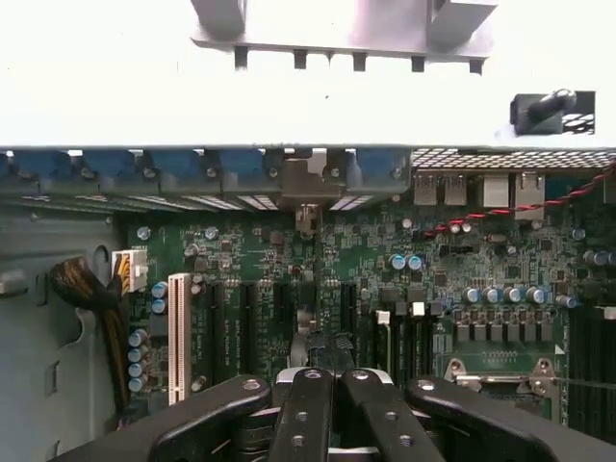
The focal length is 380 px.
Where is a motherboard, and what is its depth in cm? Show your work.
Location: (474, 303)
Endpoints: (130, 312), (596, 312)
Apparent size = 596 - 130 = 466 px
True size ≈ 28.1 cm
Distance = focal length × true size / apparent size = 380 × 28.1 / 466 = 22.9 cm
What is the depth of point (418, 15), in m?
0.25
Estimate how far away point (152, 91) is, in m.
0.08
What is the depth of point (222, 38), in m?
0.25
